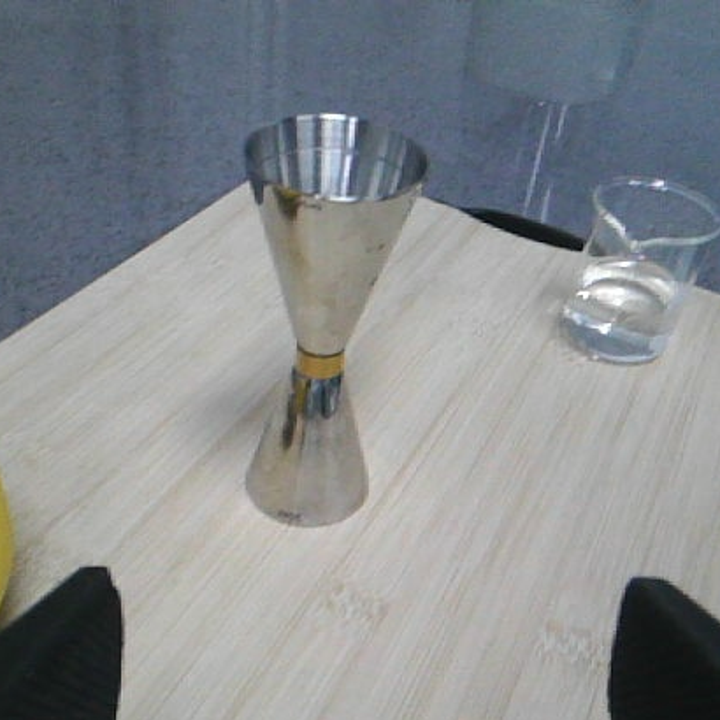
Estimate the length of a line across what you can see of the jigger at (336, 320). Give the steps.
Physical size ~ 12.3 cm
Endpoints: (336, 115), (336, 520)
Size in pixels = 520 - 115 = 405 px
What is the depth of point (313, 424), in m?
0.259
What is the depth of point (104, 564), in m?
0.252
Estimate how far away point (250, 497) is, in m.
0.277
